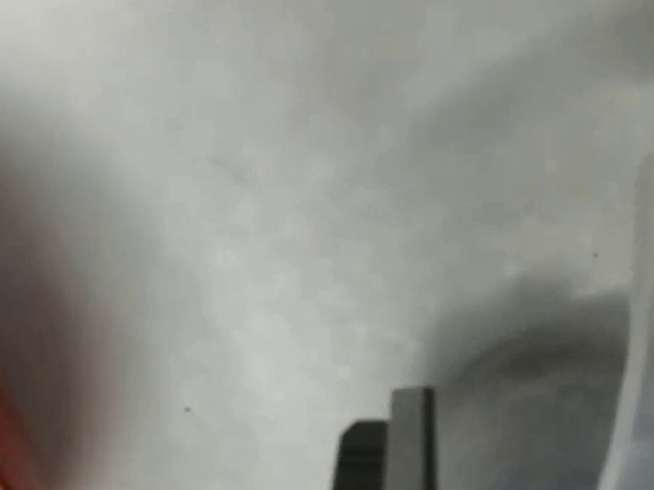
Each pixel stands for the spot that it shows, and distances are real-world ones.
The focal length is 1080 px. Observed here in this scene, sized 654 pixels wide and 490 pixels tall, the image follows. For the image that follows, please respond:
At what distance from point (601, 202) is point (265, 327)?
0.242 feet

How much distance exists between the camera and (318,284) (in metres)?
0.221

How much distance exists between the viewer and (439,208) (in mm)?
210

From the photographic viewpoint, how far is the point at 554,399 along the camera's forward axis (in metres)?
0.196

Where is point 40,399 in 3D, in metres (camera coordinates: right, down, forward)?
(-0.063, 0.034, 0.244)

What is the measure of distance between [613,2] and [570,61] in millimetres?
12

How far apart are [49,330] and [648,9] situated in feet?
0.453

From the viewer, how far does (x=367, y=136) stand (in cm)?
20.6

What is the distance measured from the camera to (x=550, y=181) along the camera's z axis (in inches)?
8.03

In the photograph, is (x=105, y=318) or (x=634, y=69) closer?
(x=634, y=69)

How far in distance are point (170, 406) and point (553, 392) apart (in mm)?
87

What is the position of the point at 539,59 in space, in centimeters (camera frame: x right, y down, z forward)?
(3.8, -3.3, 19.4)

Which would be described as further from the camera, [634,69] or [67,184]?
[67,184]

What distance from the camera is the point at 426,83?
0.200m

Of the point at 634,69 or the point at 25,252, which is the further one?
the point at 25,252

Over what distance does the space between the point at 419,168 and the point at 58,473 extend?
0.372 feet

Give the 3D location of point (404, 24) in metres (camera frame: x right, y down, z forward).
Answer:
(0.014, -0.039, 0.196)

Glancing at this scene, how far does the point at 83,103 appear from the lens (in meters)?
0.213

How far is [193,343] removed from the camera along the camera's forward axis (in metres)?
0.232

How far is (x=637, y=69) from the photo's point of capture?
0.192m
